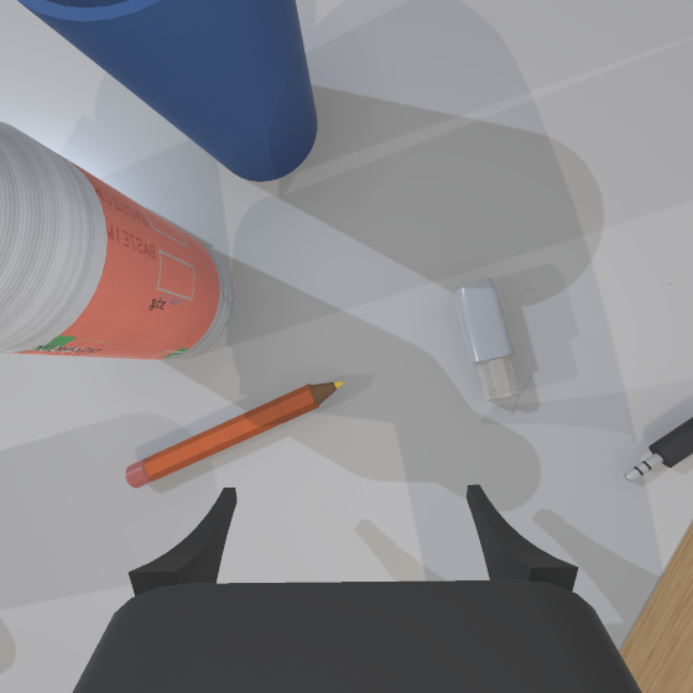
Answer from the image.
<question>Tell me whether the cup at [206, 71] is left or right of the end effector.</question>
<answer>left</answer>
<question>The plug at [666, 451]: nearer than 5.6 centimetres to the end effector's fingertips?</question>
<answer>no</answer>
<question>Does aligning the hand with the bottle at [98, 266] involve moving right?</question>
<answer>no</answer>
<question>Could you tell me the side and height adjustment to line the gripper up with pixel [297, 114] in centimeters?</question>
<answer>2.0 centimetres left / 11.8 centimetres up</answer>
